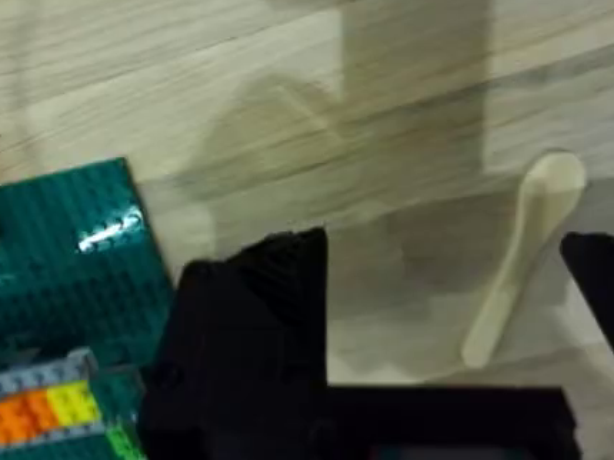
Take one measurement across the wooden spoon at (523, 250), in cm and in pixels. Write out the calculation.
Actual span ~ 11.3 cm
Opposite edges: (472, 367), (567, 152)
Span in the image = sqrt((567 - 472)**2 + (367 - 152)**2) = 235 px
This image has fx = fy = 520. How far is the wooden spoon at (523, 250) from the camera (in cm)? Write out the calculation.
Distance from the camera = focal length * actual span / span in the image = 520 * 11.3 / 235 = 25.0 cm
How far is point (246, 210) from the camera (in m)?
0.234
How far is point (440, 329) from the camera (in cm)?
25.1
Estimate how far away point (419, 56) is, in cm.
20.9
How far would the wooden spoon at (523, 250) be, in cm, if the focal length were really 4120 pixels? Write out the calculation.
Distance from the camera = focal length * actual span / span in the image = 4120 * 11.3 / 235 = 198.1 cm
